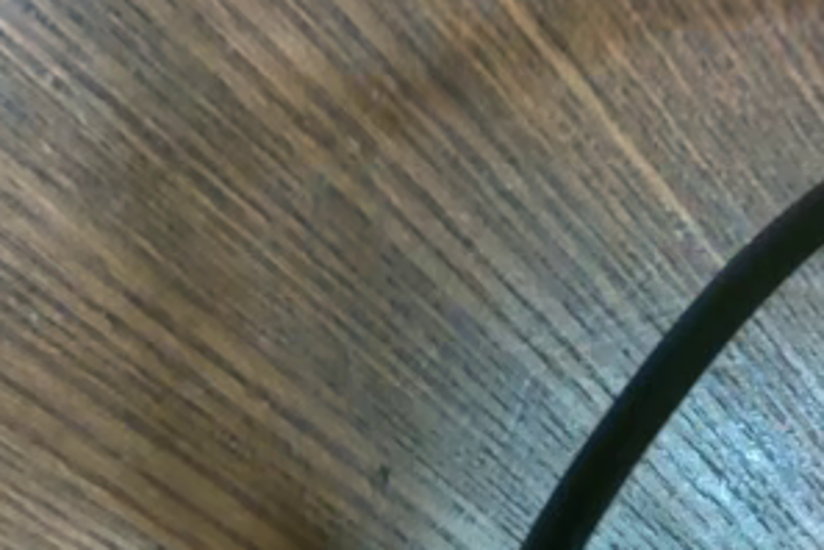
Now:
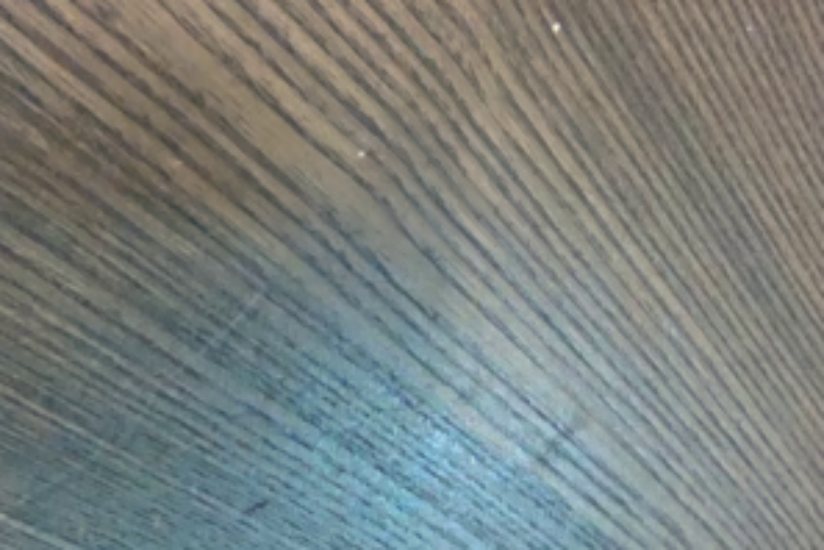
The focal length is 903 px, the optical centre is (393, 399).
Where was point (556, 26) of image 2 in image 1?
out of view
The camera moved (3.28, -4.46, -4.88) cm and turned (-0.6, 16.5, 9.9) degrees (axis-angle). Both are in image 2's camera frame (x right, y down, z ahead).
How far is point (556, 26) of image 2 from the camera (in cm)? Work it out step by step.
Match in image 1: out of view, so can't triangulate
Estimated depth ≈ 12.3 cm
